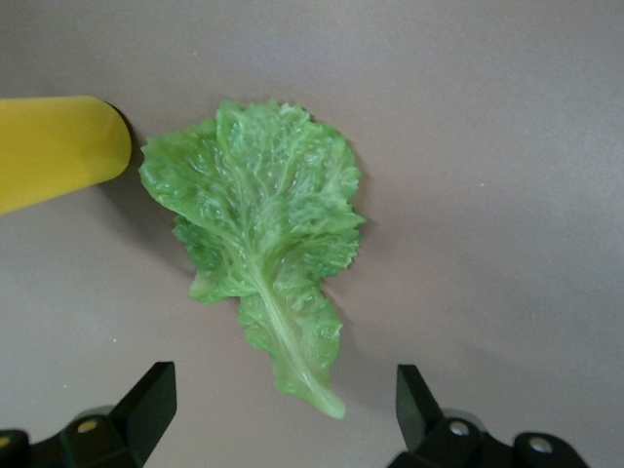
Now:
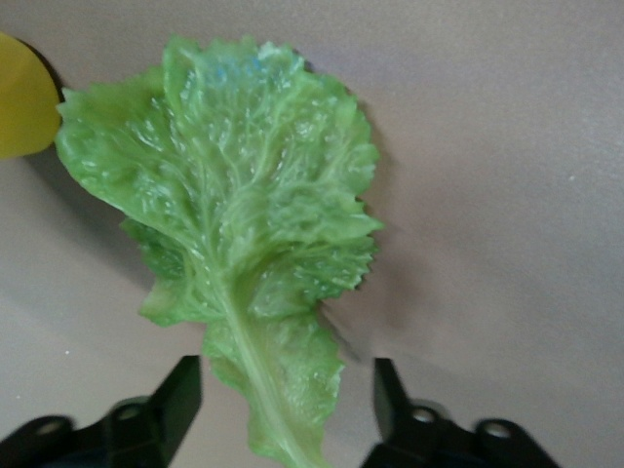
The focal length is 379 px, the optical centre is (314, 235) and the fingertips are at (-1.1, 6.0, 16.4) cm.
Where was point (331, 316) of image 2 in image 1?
[330, 290]
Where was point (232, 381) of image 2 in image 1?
[261, 341]
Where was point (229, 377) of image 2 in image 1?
[258, 339]
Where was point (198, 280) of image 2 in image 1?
[236, 266]
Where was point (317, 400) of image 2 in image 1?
[324, 350]
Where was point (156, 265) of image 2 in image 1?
[198, 260]
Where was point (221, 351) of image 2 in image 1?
[253, 318]
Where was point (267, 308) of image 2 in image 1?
[286, 283]
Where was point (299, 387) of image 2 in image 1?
[311, 340]
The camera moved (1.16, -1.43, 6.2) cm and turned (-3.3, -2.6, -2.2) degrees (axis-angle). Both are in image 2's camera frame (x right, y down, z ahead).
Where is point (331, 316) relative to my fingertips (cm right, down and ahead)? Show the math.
In image 1: (330, 290)
Lens distortion: small
Corrected for the turn = (330, 290) rotated by (3.3, 2.6, 2.2) degrees = (345, 269)
Parallax in y = 269 - 316 = -47 px
Pixels from centre = 269 - 235 = 34 px
Depth = (focal length * move down - pixels from centre * move ahead) / parallax = (379 * (-1.43) - 34 * 6.2) / (-47) = (-541.97 - 210.8) / (-47) = -752.77 / (-47) = 16.0 cm
Right of the camera = (x - centre x) * depth / focal length = (331 - 314) * 16.0 / 379 = 0.7 cm
Down from the camera = (y - centre y) * depth / focal length = (316 - 235) * 16.0 / 379 = 3.4 cm
Offset = (right, down, depth) - fingertips = (0.7, 3.4, 16.0) - (-1.1, 6.0, 16.4) = (1.8, -2.6, -0.4) cm
Would closing now pinch that exact spot? no
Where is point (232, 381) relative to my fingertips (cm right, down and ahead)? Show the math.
In image 1: (261, 341)
Lens distortion: small
Corrected for the turn = (261, 341) rotated by (3.3, 2.6, 2.2) degrees = (276, 316)
Parallax in y = 316 - 381 = -65 px
Pixels from centre = 316 - 235 = 81 px
Depth = (focal length * move down - pixels from centre * move ahead) / parallax = (379 * (-1.43) - 81 * 6.2) / (-65) = (-541.97 - 502.2) / (-65) = -1044.17 / (-65) = 16.1 cm
Right of the camera = (x - centre x) * depth / focal length = (232 - 314) * 16.1 / 379 = -3.5 cm
Down from the camera = (y - centre y) * depth / focal length = (381 - 235) * 16.1 / 379 = 6.2 cm
Offset = (right, down, depth) - fingertips = (-3.5, 6.2, 16.1) - (-1.1, 6.0, 16.4) = (-2.4, 0.2, -0.3) cm
Would closing now pinch that exact spot? maybe
